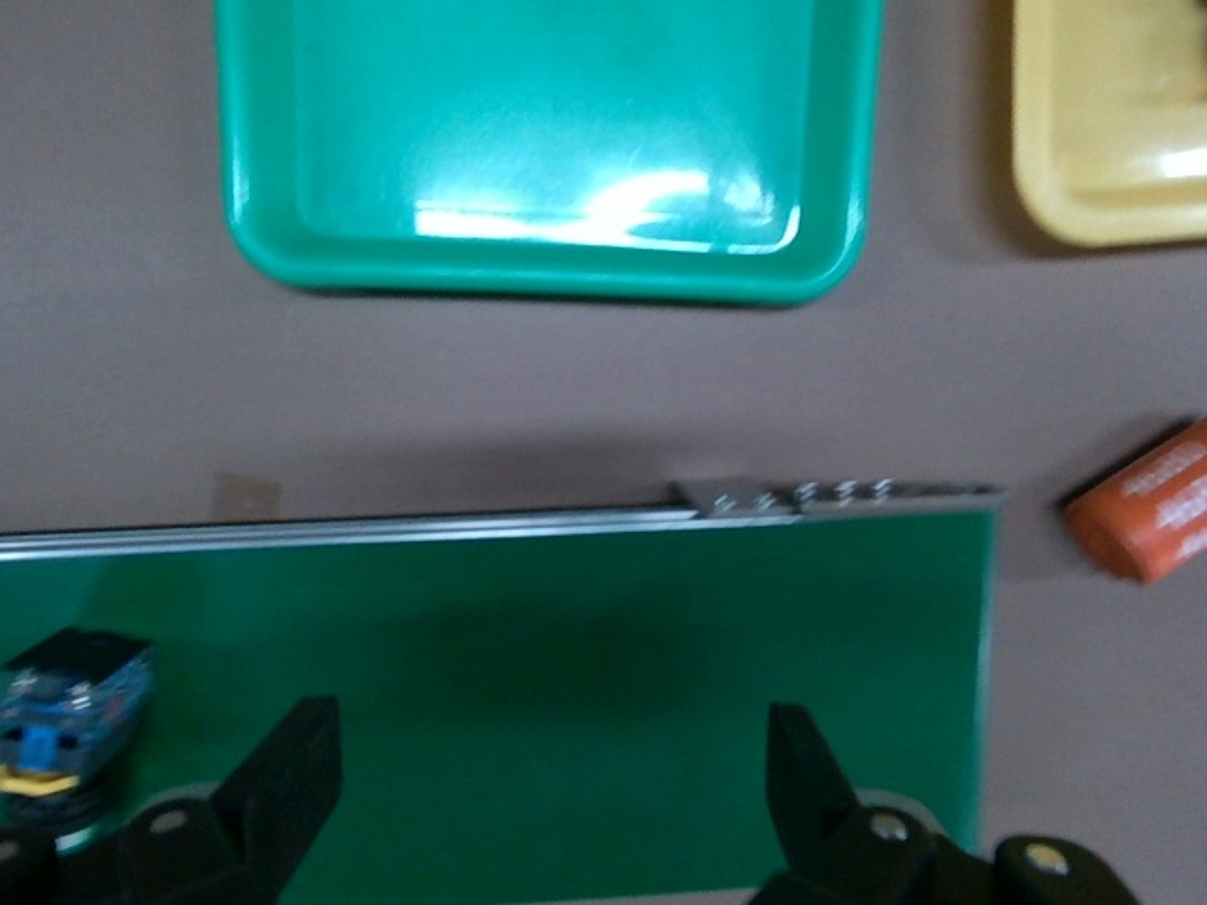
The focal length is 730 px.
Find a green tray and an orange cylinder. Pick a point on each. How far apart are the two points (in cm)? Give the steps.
Green tray: pixel (623, 149), depth ≈ 30.6 cm
Orange cylinder: pixel (1141, 523), depth ≈ 30.8 cm
Gap across the image ≈ 27.1 cm
Depth gap = 30.8 − 30.6 = 0.2 cm
Total distance = √(gap across the image² + depth gap²) = √(27.1² + 0.2²) = 27.1 cm
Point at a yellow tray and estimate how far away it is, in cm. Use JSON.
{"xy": [1107, 70], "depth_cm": 30.7}
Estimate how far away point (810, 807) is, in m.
0.117
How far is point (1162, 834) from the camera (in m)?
0.368
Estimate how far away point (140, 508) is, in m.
0.322
